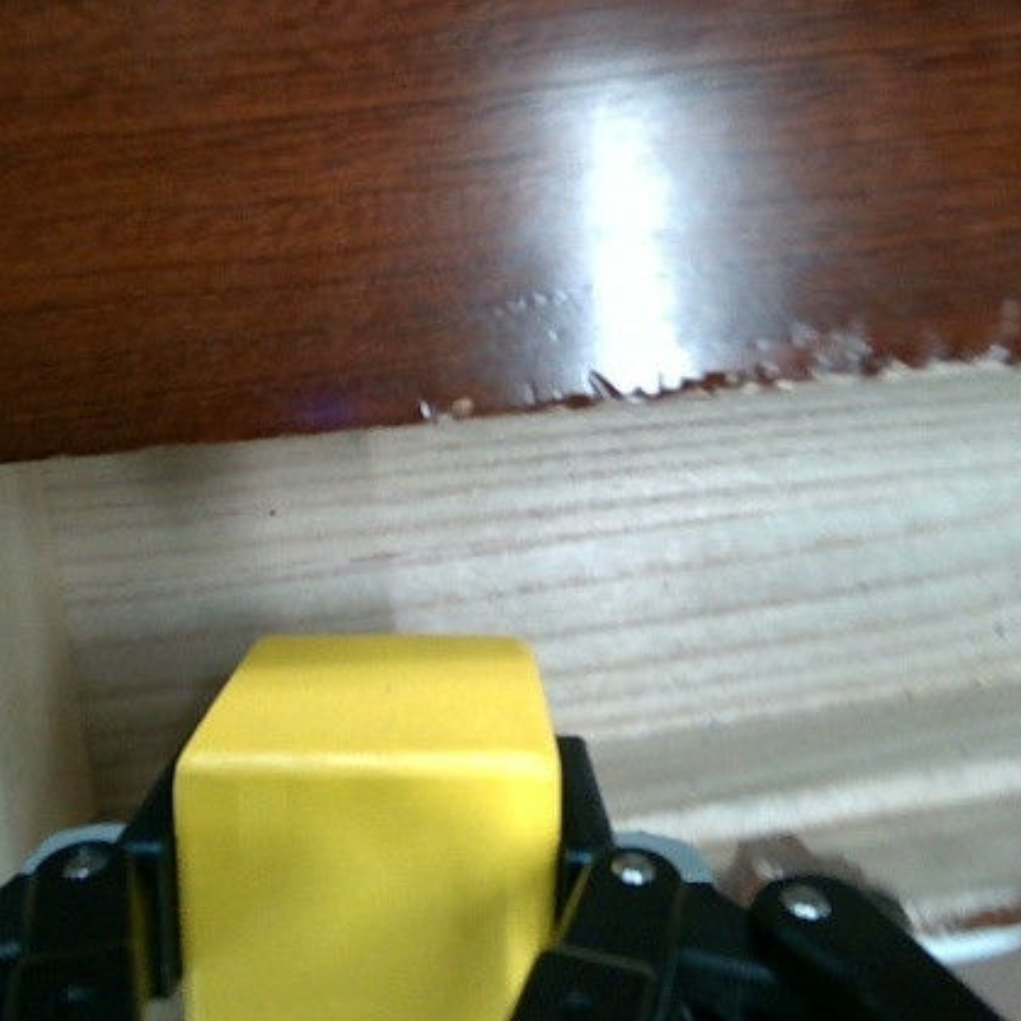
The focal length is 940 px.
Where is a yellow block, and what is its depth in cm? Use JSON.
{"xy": [368, 779], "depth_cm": 11.9}
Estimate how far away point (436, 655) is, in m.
0.159
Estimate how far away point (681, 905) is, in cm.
10.8
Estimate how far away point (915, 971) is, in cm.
9.5
